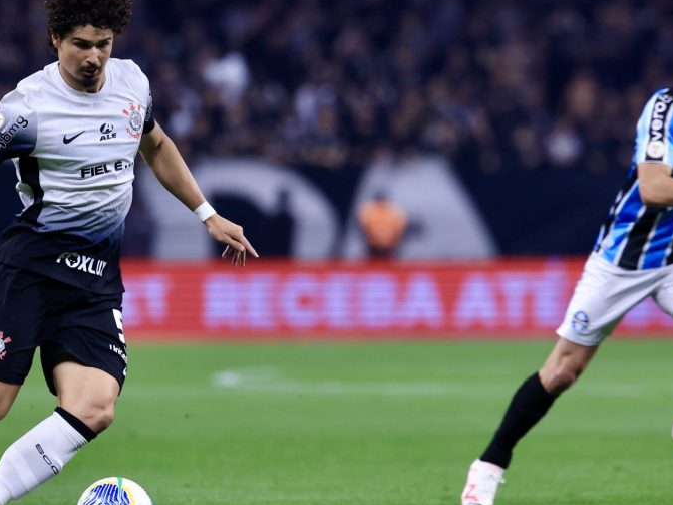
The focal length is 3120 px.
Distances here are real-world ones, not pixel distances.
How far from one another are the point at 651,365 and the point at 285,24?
52.7 feet

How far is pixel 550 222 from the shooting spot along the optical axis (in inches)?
1617

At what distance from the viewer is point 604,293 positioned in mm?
15650

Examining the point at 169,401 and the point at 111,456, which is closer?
the point at 111,456

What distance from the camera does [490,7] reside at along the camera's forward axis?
48.7m

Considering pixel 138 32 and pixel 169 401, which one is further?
pixel 138 32

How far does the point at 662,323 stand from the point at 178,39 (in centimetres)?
1004

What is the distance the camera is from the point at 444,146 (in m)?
43.2

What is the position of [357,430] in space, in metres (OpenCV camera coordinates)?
(0.15, 1.28, 22.62)

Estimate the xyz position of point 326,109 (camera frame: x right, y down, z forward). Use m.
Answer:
(-0.14, -1.98, 43.46)

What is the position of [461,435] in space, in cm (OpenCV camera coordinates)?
(88, 128, 2191)

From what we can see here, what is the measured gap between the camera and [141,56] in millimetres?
45636

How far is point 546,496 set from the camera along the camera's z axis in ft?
53.0

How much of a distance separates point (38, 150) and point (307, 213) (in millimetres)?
27740

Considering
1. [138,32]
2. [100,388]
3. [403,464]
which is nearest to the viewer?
[100,388]

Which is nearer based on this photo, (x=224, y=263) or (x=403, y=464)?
(x=403, y=464)

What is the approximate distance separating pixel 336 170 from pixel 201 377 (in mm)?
10416

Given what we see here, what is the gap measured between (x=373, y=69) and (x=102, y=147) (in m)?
33.5

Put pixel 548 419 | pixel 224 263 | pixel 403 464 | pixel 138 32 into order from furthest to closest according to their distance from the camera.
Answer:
pixel 138 32, pixel 224 263, pixel 548 419, pixel 403 464

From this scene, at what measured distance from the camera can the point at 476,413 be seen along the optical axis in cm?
2460

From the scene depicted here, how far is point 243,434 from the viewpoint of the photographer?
72.8 ft

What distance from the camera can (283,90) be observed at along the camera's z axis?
1797 inches

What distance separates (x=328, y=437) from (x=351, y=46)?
25.4 meters
